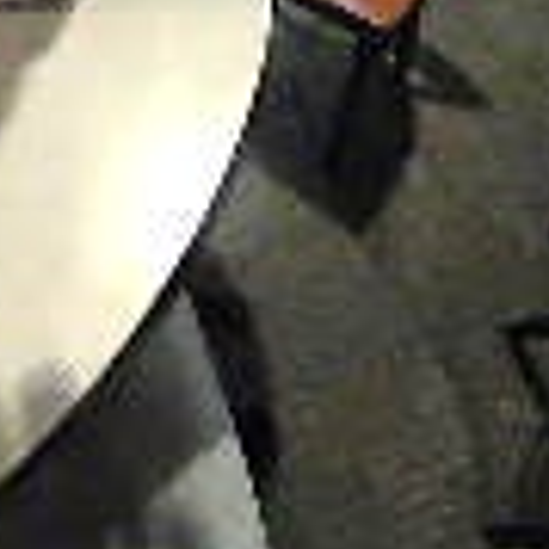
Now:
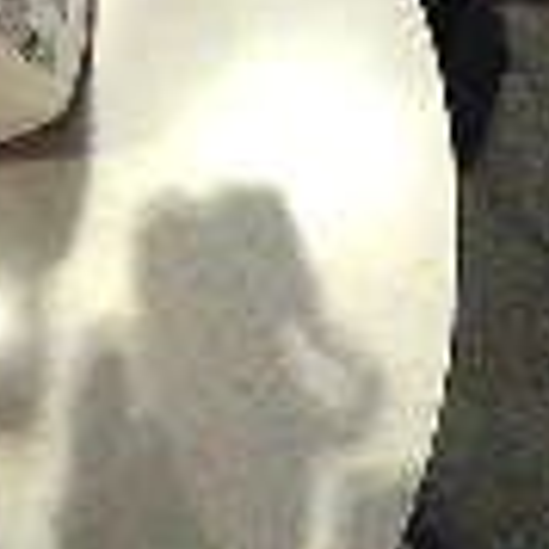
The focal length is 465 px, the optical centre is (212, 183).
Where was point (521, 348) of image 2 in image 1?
[384, 398]
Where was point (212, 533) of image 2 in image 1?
[85, 222]
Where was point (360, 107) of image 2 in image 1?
[228, 17]
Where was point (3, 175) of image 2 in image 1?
[8, 18]
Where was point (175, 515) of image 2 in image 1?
[64, 209]
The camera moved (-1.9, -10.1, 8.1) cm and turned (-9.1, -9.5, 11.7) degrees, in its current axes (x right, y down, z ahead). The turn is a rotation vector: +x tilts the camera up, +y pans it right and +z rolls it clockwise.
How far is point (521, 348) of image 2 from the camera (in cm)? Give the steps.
In image 1: (384, 398)
Lens distortion: too large to triangulate
Depth ≈ 71.1 cm
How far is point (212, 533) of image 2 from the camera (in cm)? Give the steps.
In image 1: (85, 222)
Lens distortion: too large to triangulate
Depth ≈ 10.6 cm
